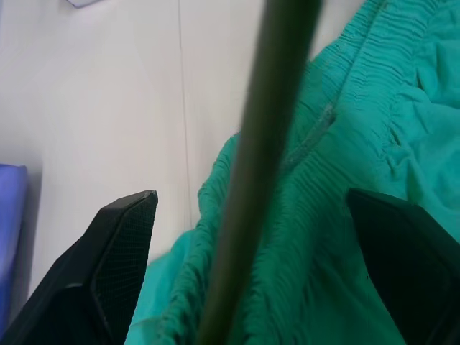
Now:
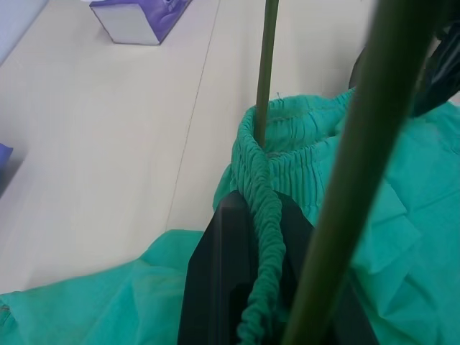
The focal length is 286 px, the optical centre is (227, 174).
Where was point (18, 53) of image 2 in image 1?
out of view
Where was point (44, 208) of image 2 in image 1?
[73, 216]
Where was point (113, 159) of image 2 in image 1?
[116, 148]
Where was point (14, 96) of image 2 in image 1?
[13, 106]
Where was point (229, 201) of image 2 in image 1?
on the gripper
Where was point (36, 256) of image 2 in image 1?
hidden
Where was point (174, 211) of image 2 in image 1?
[190, 193]
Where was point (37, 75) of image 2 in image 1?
[23, 75]
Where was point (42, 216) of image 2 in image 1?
[74, 225]
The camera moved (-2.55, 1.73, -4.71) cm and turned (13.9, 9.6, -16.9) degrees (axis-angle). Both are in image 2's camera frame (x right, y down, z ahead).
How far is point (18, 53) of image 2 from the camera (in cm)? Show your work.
In image 1: out of view, so can't triangulate
Depth ≈ 49.4 cm
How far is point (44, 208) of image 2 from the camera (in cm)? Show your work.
In image 1: (73, 216)
Lens distortion: small
Without the rotation = (73, 216) rotated by (-13.9, -9.6, 16.9) degrees = (-24, 235)
Parallax in x = -24 - 44 = -68 px
Pixels from centre = -24 - 227 = -251 px
Depth = (focal length · move right - pixels from centre · move ahead) / parallax = (286 · (-2.55) - (-251) · (-4.71)) / (-68) = (-729.3 - 1182.21) / (-68) = -1911.51 / (-68) = 28.1 cm
